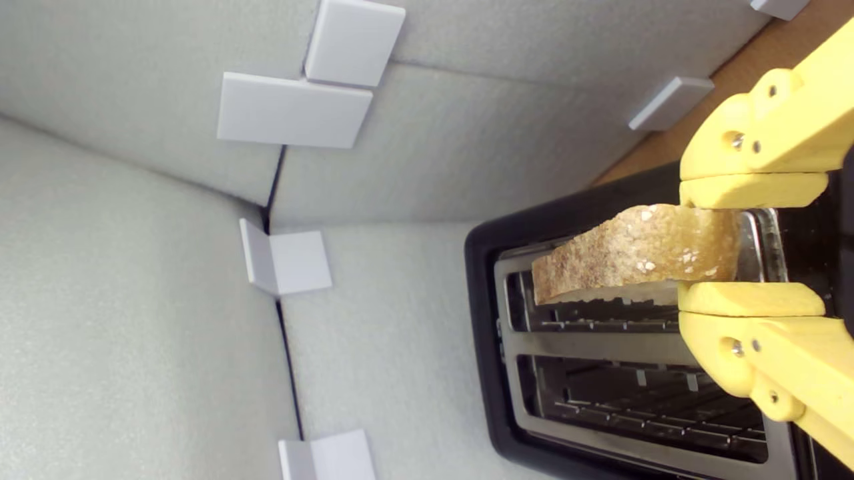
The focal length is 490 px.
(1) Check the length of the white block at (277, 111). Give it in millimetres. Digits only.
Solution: 127
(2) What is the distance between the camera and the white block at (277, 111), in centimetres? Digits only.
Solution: 44.0
